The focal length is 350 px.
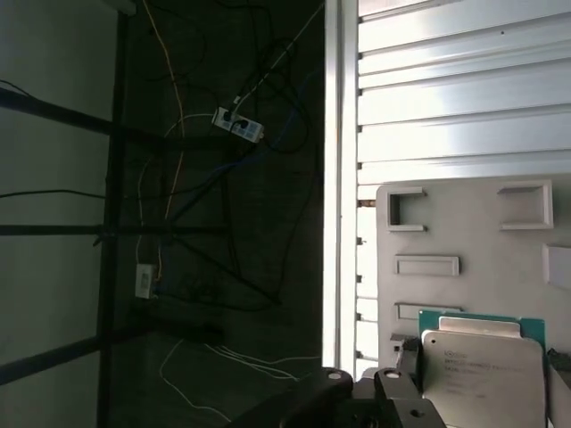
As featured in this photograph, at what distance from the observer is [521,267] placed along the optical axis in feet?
0.89

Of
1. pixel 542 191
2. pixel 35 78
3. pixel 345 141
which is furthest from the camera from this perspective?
pixel 35 78

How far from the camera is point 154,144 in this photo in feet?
4.66

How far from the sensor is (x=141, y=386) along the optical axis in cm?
144.5

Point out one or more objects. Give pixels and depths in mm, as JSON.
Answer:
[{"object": "cpu", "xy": [486, 367], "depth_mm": 118}, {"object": "grey fixture tray", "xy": [464, 227], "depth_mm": 284}]

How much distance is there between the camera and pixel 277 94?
120.4cm

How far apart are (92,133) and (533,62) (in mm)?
1437

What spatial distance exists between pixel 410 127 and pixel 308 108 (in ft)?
2.94

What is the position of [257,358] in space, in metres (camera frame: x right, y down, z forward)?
(-0.092, 0.481, 1.229)

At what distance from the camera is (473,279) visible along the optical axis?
0.28 metres

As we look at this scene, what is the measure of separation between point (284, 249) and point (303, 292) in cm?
15.8

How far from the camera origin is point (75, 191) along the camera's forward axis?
130.8 centimetres

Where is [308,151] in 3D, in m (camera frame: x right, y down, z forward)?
(0.079, -0.227, 1.153)

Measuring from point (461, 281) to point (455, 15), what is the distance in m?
0.22

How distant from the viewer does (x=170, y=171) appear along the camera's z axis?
1399 mm

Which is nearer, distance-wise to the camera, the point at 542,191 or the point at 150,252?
the point at 542,191

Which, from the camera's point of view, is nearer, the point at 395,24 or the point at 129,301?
the point at 395,24

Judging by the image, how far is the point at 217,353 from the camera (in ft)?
4.24
